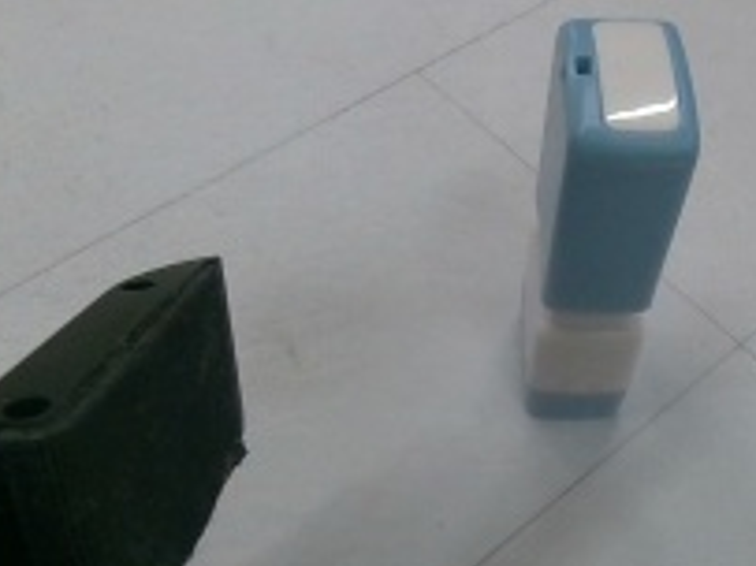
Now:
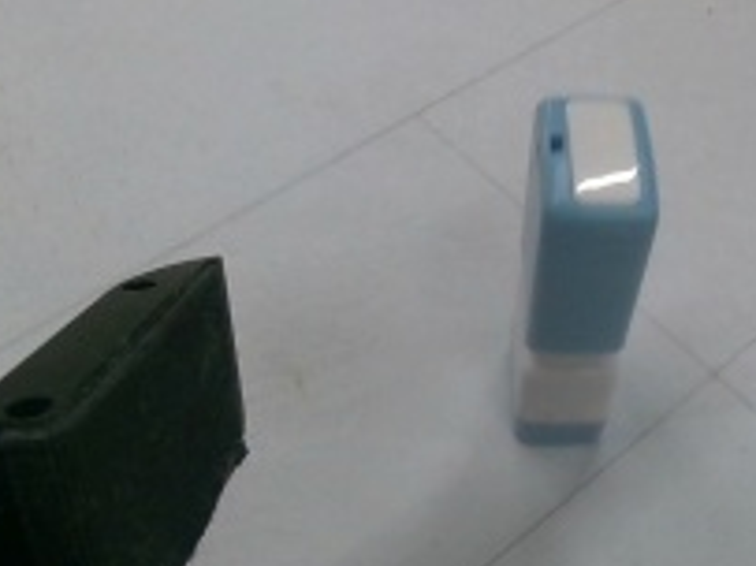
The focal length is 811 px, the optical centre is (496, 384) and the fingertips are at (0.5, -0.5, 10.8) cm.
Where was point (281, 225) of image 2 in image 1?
[272, 184]
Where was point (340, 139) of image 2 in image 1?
[336, 96]
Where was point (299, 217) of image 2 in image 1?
[292, 177]
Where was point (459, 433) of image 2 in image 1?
[465, 406]
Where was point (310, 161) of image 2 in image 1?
[304, 119]
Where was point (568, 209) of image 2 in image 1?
[597, 140]
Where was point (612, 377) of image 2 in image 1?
[637, 341]
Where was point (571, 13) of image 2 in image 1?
out of view
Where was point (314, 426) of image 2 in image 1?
[308, 397]
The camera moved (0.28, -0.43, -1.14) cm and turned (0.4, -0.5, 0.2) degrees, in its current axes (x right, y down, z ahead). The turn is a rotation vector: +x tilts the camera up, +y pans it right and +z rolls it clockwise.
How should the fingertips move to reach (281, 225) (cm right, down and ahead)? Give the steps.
In image 1: (272, 184)
Lens distortion: small
Without the rotation = (272, 184) rotated by (-0.4, 0.5, -0.2) degrees = (279, 191)
Shift in y = 191 - 225 = -34 px
Pixels from centre = 191 - 384 = -193 px
Depth = (focal length * move down - pixels from centre * move ahead) / shift = (811 * (-0.43) - (-193) * (-1.14)) / (-34) = (-348.73 - 220.02) / (-34) = -568.75 / (-34) = 16.7 cm
Right of the camera = (x - centre x) * depth / focal length = (281 - 496) * 16.7 / 811 = -4.4 cm
Down from the camera = (y - centre y) * depth / focal length = (225 - 384) * 16.7 / 811 = -3.3 cm
From the fingertips = (right, down, depth) - fingertips = (-4.4, -3.3, 16.7) - (0.5, -0.5, 10.8) = (-4.9, -2.8, 5.9) cm
Would the fingertips close on that exact spot? no
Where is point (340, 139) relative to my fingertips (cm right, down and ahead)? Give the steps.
In image 1: (336, 96)
Lens distortion: small
Without the rotation = (336, 96) rotated by (-0.4, 0.5, -0.2) degrees = (343, 103)
Shift in y = 103 - 139 = -36 px
Pixels from centre = 103 - 384 = -281 px
Depth = (focal length * move down - pixels from centre * move ahead) / shift = (811 * (-0.43) - (-281) * (-1.14)) / (-36) = (-348.73 - 320.34) / (-36) = -669.07 / (-36) = 18.6 cm
Right of the camera = (x - centre x) * depth / focal length = (340 - 496) * 18.6 / 811 = -3.6 cm
Down from the camera = (y - centre y) * depth / focal length = (139 - 384) * 18.6 / 811 = -5.6 cm
From the fingertips = (right, down, depth) - fingertips = (-3.6, -5.6, 18.6) - (0.5, -0.5, 10.8) = (-4.1, -5.1, 7.8) cm
Would the fingertips close on that exact spot? no
